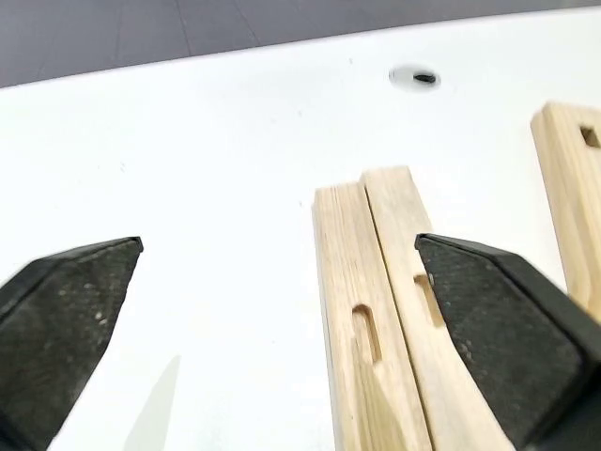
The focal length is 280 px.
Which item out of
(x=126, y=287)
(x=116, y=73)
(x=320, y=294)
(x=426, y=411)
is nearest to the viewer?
(x=126, y=287)

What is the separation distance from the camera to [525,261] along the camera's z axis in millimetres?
63

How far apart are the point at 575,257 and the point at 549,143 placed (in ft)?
0.391

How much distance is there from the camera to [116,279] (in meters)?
0.084

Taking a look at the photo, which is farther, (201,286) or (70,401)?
(201,286)

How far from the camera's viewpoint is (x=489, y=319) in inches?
2.58

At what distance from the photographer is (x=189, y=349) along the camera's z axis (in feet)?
0.522

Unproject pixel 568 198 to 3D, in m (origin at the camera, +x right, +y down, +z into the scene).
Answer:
(0.195, -0.028, 0.204)

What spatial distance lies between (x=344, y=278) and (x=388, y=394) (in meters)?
0.063

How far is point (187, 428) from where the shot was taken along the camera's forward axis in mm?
137

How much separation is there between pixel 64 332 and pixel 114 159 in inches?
9.69

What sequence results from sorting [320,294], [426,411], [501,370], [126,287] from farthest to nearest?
[320,294] > [426,411] > [126,287] > [501,370]

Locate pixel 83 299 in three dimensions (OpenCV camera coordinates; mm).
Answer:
(-53, 16, 71)

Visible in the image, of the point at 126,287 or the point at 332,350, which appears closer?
the point at 126,287

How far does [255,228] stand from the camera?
210mm

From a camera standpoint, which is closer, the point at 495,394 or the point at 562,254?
the point at 495,394

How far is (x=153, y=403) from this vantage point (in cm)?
14.3

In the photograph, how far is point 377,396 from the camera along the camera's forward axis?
0.136 m

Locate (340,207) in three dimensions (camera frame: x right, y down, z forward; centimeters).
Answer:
(3.1, -2.2, 20.5)

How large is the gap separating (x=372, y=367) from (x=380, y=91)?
0.991 ft

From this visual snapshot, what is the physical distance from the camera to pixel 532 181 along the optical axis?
9.31 inches

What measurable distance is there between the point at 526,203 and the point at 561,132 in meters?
0.079

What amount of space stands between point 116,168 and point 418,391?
0.282 m
